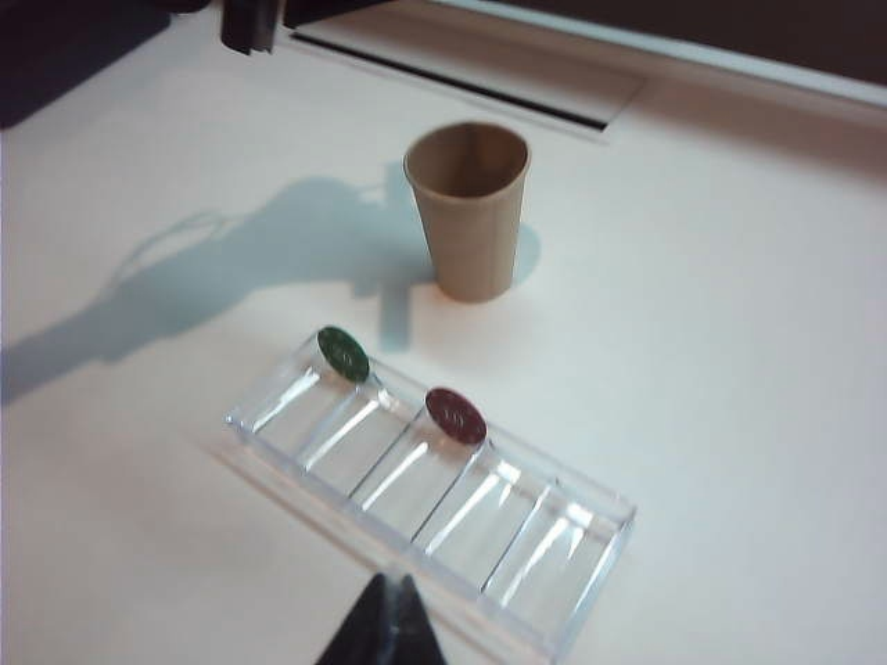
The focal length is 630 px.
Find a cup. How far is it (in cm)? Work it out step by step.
Position in the image: (466, 166)
Edges: (446, 292), (472, 122)
Span in pixels = √((472 − 446)² + (292 − 122)²) = 172 px
Physical span ≈ 10.7 cm
Depth = focal length × physical span / span in pixels = 630 × 10.7 / 172 = 39.2 cm
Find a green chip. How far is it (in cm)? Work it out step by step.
Position in the image: (340, 347)
Edges: (320, 330), (366, 376)
Span in pixels = √((366 − 320)² + (376 − 330)²) = 65 px
Physical span ≈ 3.8 cm
Depth = focal length × physical span / span in pixels = 630 × 3.8 / 65 = 36.8 cm
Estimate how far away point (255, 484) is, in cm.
34.3
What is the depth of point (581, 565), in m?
0.302
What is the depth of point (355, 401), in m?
0.372
